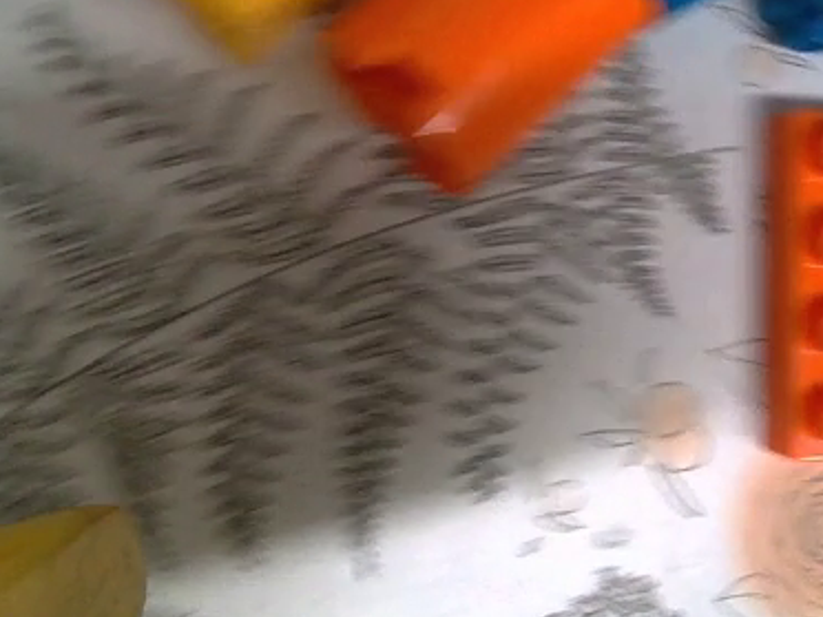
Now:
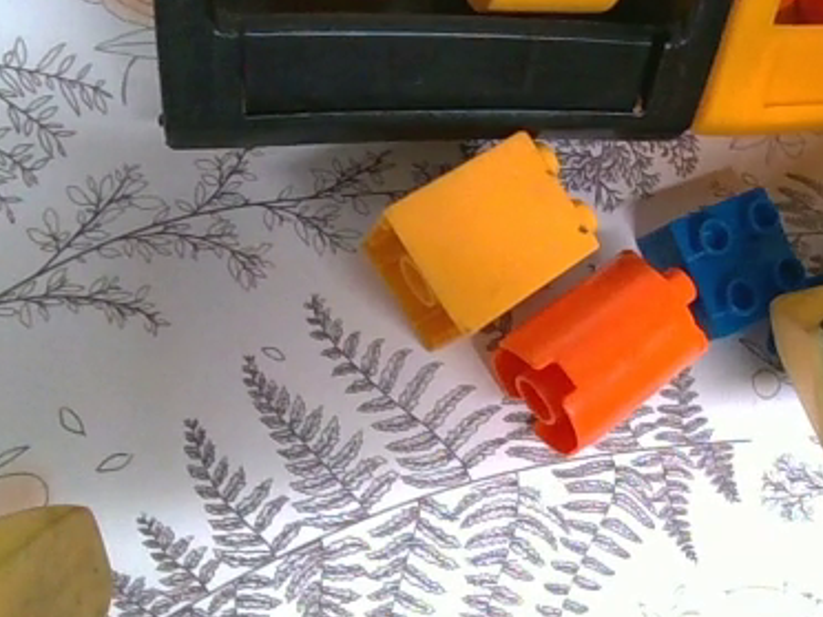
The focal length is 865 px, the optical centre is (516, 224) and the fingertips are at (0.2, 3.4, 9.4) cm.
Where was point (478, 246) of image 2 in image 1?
out of view
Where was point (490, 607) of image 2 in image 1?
[381, 410]
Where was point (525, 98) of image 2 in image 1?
out of view
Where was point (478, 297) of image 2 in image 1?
out of view
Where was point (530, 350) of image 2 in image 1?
[374, 41]
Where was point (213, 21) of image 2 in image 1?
out of view
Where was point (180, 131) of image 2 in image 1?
out of view
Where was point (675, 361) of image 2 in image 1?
[608, 36]
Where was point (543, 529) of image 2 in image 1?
[445, 301]
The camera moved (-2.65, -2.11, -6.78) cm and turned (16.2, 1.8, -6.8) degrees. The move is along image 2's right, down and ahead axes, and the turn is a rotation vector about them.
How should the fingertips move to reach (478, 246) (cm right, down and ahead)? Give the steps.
In image 1: out of view, so can't triangulate
Estimated depth ≈ 18.4 cm
Right of the camera = (x - centre x) × depth / focal length = (478 - 516) × 18.4 / 865 = -0.8 cm
Down from the camera = (y - centre y) × depth / focal length = (246 - 224) × 18.4 / 865 = 0.5 cm
From the fingertips = (right, down, depth) - fingertips = (-0.8, 0.5, 18.4) - (0.2, 3.4, 9.4) = (-1.0, -2.9, 9.0) cm
If I closed now, would that point be between the fingertips? no
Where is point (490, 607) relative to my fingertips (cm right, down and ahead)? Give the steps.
In image 1: (381, 410)
Lens distortion: small
Without the rotation = (381, 410) rotated by (-16.2, -1.8, 6.8) degrees = (298, 670)
Shift in x = 298 - 490 = -192 px
Pixels from centre = 298 - 516 = -218 px
Depth = (focal length × move right - pixels from centre × move ahead) / shift = (865 × (-2.65) - (-218) × (-6.78)) / (-192) = (-2292.25 - 1478.04) / (-192) = -3770.29 / (-192) = 19.6 cm
Right of the camera = (x - centre x) × depth / focal length = (490 - 516) × 19.6 / 865 = -0.6 cm
Down from the camera = (y - centre y) × depth / focal length = (607 - 224) × 19.6 / 865 = 8.7 cm
From the fingertips = (right, down, depth) - fingertips = (-0.6, 8.7, 19.6) - (0.2, 3.4, 9.4) = (-0.8, 5.3, 10.2) cm
If I closed now, would that point be between the fingertips? no
